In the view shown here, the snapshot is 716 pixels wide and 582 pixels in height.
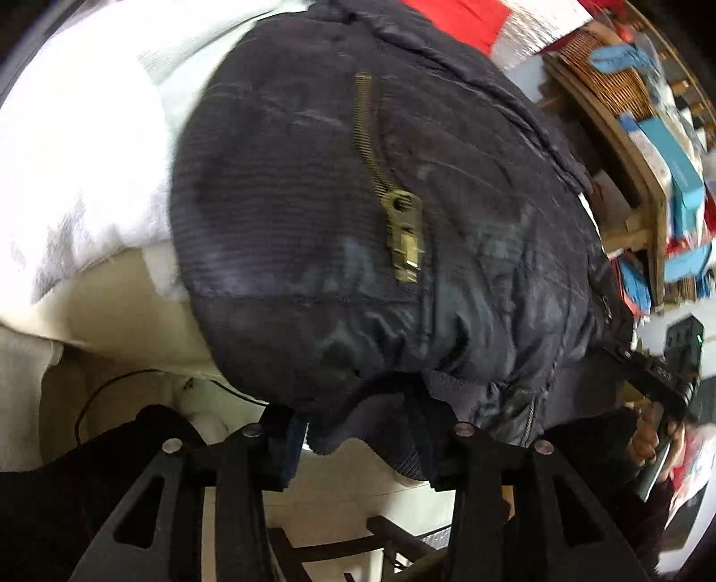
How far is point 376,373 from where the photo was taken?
92 mm

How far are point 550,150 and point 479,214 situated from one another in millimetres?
276

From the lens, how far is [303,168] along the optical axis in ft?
0.261

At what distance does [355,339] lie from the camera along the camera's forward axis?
8.3 cm

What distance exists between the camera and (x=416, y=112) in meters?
0.116

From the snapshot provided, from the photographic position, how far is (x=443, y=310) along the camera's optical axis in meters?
0.092

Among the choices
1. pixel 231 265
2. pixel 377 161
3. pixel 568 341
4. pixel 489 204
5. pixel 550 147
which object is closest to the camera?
pixel 231 265

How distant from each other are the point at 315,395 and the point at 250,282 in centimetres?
4.2

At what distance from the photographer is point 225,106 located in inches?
2.74

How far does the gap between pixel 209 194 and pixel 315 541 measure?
71.3 cm

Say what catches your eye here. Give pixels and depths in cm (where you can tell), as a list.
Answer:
- basket (603, 75)
- cable (109, 382)
- white bed cover (89, 157)
- dark quilted jacket (403, 201): 9.2 cm

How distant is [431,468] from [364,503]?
633mm

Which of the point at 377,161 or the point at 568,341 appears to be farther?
the point at 568,341

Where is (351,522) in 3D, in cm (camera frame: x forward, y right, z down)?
(51.7, -1.3, 51.8)

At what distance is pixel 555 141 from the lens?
235 mm

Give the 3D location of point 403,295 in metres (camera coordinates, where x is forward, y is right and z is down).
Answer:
(0.087, 0.015, -0.004)

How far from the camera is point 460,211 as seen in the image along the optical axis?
0.105 m

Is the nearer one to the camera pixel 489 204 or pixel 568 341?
pixel 489 204
